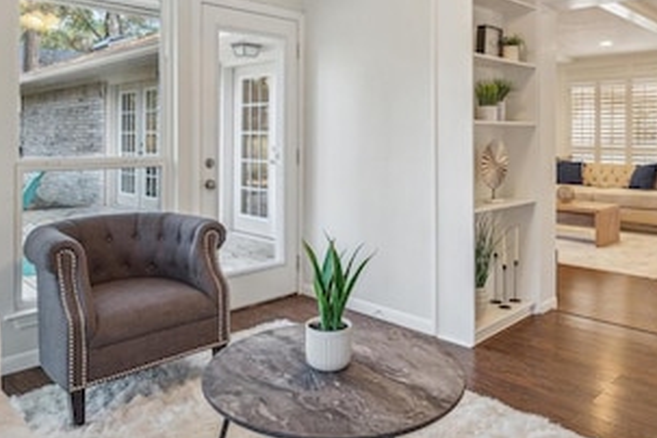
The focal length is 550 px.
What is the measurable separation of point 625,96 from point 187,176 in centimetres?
738

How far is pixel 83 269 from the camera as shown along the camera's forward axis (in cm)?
249

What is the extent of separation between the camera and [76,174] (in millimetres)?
3240

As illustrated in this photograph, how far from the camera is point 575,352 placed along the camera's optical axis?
3.29 m

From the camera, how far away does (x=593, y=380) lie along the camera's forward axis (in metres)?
2.93

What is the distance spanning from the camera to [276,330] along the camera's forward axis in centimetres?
235

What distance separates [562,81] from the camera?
29.1 ft

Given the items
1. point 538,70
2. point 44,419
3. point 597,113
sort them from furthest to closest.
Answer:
1. point 597,113
2. point 538,70
3. point 44,419

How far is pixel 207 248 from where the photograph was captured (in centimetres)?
287

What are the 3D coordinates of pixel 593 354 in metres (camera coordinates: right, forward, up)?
(1.49, 3.26, -0.73)

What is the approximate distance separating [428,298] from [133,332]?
180 cm

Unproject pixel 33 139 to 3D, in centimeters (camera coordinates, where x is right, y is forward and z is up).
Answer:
(-161, 302, 45)

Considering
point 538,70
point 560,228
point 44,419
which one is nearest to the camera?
point 44,419

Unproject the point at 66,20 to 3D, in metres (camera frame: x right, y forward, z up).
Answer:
(-1.51, 3.08, 1.16)

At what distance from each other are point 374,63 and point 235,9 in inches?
41.3

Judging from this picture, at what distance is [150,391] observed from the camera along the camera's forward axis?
9.08 ft

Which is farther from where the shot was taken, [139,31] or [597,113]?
[597,113]

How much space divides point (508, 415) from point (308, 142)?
7.77 ft

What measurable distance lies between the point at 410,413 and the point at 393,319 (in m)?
2.11

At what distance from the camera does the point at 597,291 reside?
4.52m

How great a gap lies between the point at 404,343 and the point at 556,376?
1224 mm

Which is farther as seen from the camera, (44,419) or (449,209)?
(449,209)

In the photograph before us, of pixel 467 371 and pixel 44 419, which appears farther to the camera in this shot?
pixel 467 371
